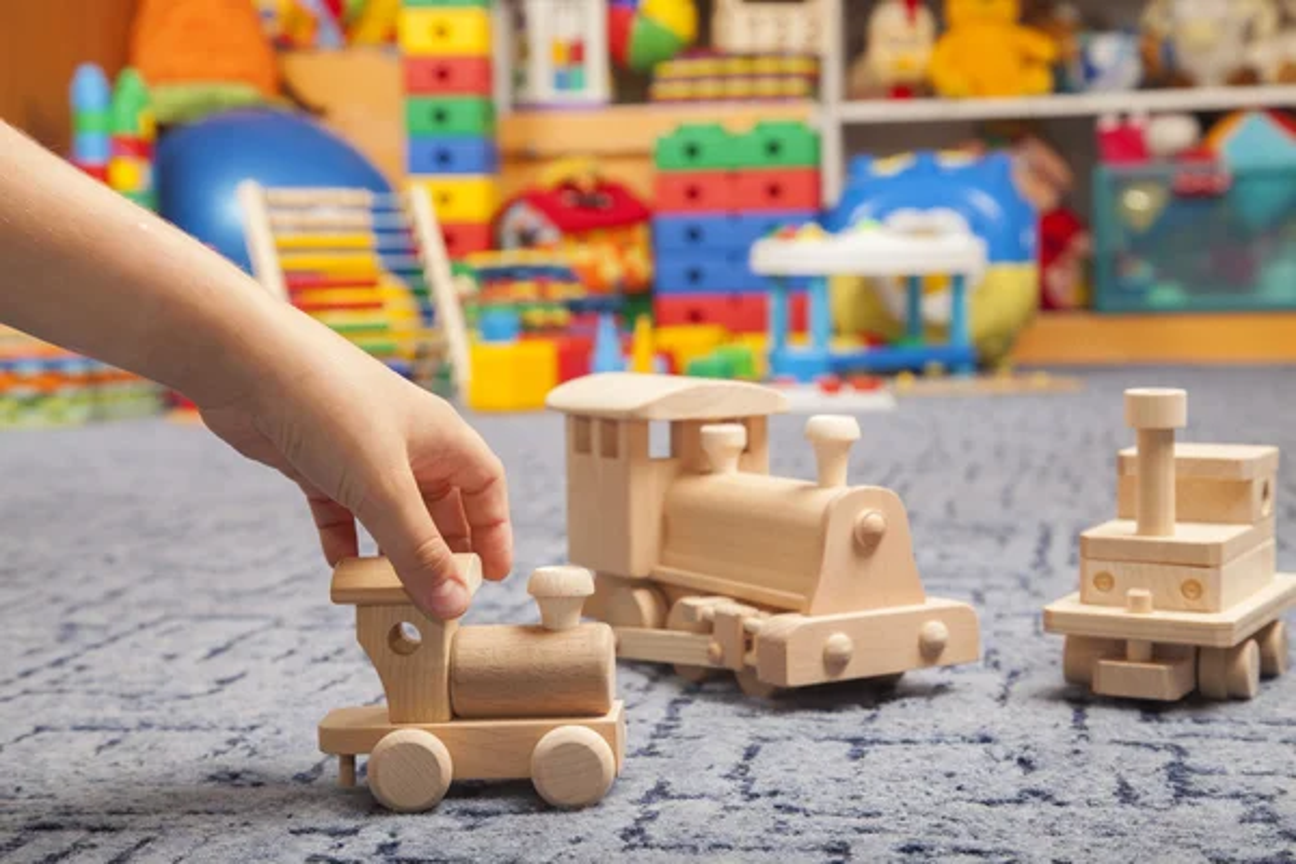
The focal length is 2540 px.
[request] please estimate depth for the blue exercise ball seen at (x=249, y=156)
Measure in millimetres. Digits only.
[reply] 4849
